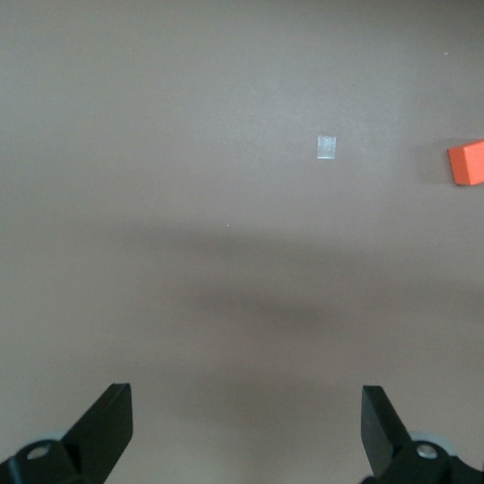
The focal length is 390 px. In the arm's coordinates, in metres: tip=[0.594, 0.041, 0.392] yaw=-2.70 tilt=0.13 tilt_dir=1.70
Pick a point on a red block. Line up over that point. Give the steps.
Red block: at (478, 161)
Going straight down, the gripper lands at: (276, 231)
Offset right in the picture ≈ 0.251 m
Offset up in the picture ≈ 0.091 m
Picture right, in the arm's axes = (cos(yaw), sin(yaw)) = (cos(-2.70), sin(-2.70)) = (-0.904, -0.427)
Picture up, in the arm's axes = (-sin(yaw), cos(yaw)) = (0.427, -0.904)
Move = offset right × picture right + offset up × picture up = 0.251 × (-0.904, -0.427) + 0.091 × (0.427, -0.904) = (-0.188, -0.189) m
Goal = tip + move = (0.594, 0.041) + (-0.188, -0.189) = (0.406, -0.148) m
Distance to move = √((-0.188)² + (-0.189)²) = 0.267 m
Already lined up (within 0.02 m)? 0.267 ≥ 0.02, so no
